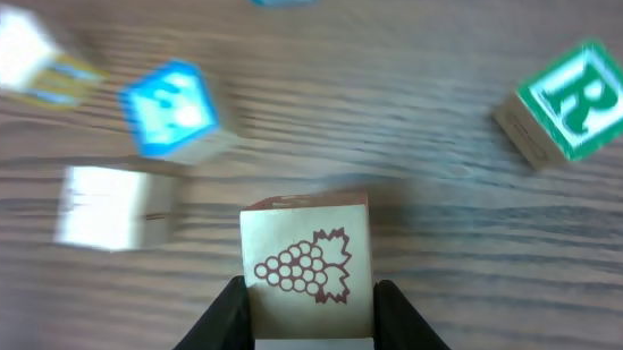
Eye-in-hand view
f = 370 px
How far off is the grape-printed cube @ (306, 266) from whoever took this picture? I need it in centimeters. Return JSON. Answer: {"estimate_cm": 8.5}
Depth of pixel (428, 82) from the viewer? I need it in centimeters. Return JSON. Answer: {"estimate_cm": 14.9}
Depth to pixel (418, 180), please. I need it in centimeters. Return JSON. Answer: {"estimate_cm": 14.6}
